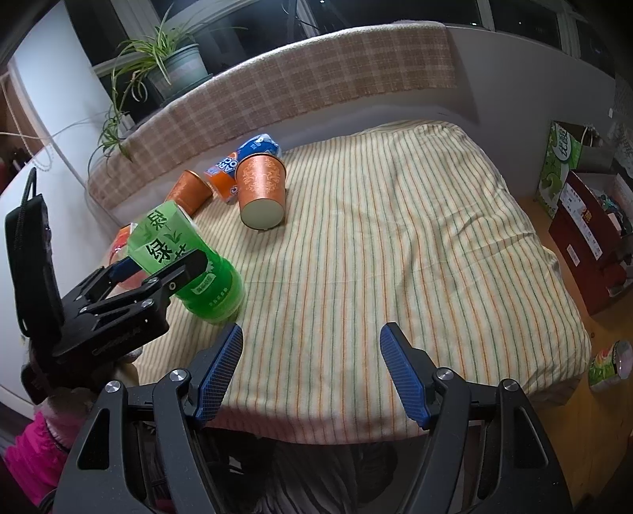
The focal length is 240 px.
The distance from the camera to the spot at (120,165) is 42.2 centimeters.
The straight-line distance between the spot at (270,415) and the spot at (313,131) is 43.3 centimeters.
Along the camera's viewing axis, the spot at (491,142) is 37.5 centimeters out.
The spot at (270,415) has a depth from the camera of 16.5 centimeters.
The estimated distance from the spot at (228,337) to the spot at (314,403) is 10.1 centimeters.
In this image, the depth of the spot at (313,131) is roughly 40.1 centimeters.
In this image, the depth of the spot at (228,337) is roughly 10.1 centimeters.
